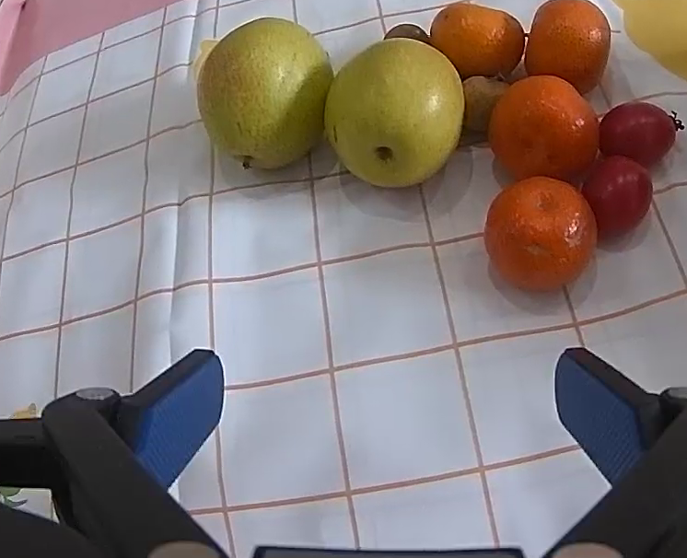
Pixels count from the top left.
Q: what is distance of the surface at x=129, y=169 to the camera
A: Around 0.357 m
Q: From where this photo was taken, how far away is the surface at x=563, y=177?
A: Around 0.276 m
Q: What is the depth value of the surface at x=359, y=132?
A: Around 0.279 m
Q: what is distance between the surface at x=440, y=150 and the surface at x=129, y=169
A: Around 0.174 m
Q: Tell me the distance between the surface at x=386, y=310 and the surface at x=359, y=132.
A: Around 0.075 m
